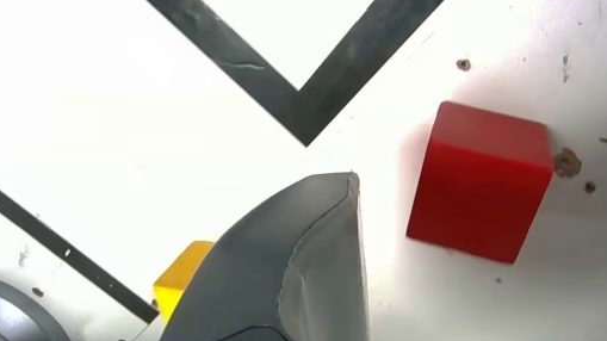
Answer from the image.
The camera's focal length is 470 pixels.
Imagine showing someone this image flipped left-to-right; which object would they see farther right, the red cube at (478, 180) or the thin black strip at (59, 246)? the thin black strip
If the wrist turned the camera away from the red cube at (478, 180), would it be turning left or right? left
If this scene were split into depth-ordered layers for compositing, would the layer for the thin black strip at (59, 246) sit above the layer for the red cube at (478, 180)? no
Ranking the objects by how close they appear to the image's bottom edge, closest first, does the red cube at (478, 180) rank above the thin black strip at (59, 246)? no
